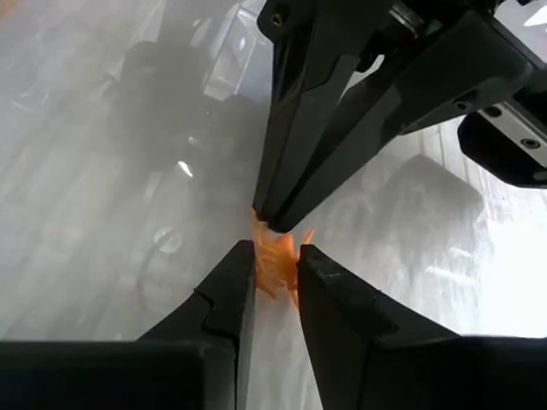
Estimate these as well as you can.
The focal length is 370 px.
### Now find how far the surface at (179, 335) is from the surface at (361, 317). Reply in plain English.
The distance is about 3.2 cm.

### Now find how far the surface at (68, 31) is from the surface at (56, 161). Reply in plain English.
The distance is about 4.8 cm.

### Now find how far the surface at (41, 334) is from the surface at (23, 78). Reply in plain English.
The distance is about 7.1 cm.

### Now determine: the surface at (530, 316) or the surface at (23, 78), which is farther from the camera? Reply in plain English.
The more distant is the surface at (530, 316).

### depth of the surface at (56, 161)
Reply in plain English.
That's 9.1 cm.

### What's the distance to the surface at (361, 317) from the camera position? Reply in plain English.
Maybe 6.8 cm.

